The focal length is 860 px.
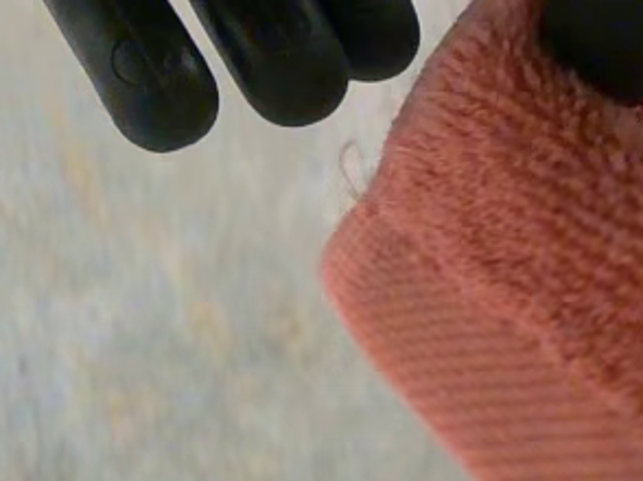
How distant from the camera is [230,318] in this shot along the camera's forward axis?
71.2 centimetres

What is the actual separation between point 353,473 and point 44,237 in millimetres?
310

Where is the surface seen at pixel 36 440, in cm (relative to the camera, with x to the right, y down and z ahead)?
(-21.8, 15.2, 70.4)

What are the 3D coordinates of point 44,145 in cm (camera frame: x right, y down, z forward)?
(-22.4, -7.9, 71.5)

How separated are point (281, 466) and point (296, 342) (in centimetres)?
9.7

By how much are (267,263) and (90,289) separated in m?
0.14

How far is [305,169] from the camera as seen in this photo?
0.72 m

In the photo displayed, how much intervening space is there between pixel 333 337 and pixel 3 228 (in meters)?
0.28

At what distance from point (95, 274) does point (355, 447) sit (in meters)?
0.25

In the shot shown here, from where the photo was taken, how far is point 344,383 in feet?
2.33

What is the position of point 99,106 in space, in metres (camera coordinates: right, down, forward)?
(-0.182, -0.112, 0.716)

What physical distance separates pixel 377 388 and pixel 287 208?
162 millimetres

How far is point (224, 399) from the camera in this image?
70.8 centimetres

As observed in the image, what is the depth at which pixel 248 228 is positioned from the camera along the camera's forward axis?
715 mm

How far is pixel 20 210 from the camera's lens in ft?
2.33

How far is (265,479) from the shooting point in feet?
2.32

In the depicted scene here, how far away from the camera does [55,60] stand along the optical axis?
0.72m

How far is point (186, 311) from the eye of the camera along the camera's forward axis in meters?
0.71
